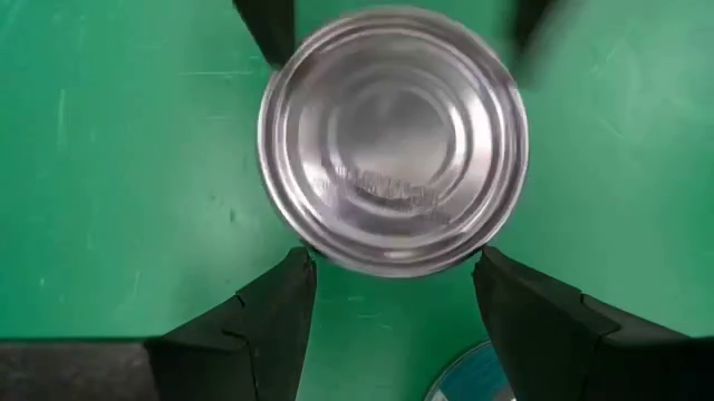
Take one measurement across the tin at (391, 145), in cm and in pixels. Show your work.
Physical size ≈ 8.6 cm
Edge pixels: (301, 236), (489, 47)
Size in pixels = √((489 − 301)² + (236 − 47)²) = 267 px
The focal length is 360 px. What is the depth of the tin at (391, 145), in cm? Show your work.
Distance = focal length × physical size / size in pixels = 360 × 8.6 / 267 = 11.6 cm
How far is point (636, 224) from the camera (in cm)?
15.1
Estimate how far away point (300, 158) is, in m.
0.12
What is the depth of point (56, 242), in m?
0.13
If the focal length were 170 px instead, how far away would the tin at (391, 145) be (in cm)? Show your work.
Distance = focal length × physical size / size in pixels = 170 × 8.6 / 267 = 5.5 cm
